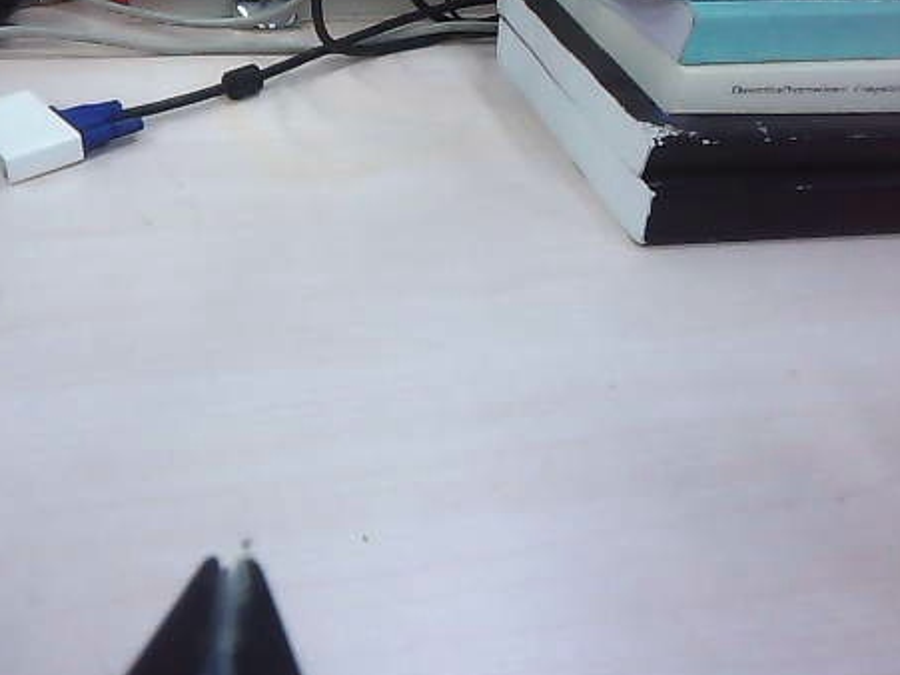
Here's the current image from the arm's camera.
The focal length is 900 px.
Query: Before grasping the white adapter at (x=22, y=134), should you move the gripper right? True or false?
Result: false
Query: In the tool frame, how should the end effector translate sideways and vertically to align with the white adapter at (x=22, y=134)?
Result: 0.130 m to the left, 0.086 m down.
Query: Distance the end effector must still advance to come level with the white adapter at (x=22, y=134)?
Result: Roughly 0.322 m.
